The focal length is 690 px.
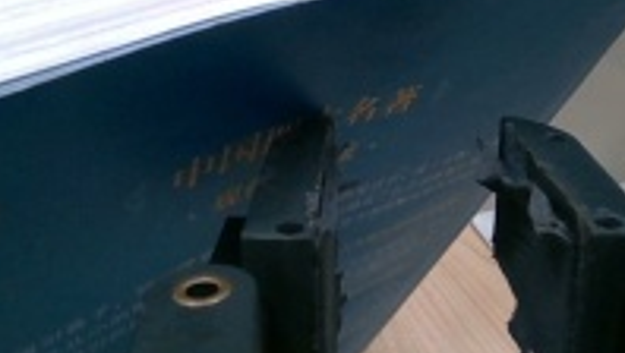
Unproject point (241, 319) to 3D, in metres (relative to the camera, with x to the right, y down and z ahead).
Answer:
(-0.006, 0.013, 0.065)

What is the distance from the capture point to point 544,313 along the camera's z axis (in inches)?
3.29

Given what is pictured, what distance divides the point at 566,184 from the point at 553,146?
0.01 m

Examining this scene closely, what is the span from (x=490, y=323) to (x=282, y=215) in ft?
0.92

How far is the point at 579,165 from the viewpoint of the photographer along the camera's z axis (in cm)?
8.7

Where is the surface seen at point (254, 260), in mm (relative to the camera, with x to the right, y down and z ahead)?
(-6, 9, 74)

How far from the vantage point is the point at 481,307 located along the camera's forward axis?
0.34m

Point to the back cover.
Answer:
[7, 222]

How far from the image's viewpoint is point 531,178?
90 millimetres

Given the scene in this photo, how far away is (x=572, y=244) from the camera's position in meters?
0.07

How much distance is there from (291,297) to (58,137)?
38mm

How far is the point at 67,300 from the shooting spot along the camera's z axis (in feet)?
0.39

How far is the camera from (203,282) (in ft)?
0.23

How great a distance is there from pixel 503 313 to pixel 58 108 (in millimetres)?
292

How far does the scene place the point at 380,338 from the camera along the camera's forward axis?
325 millimetres
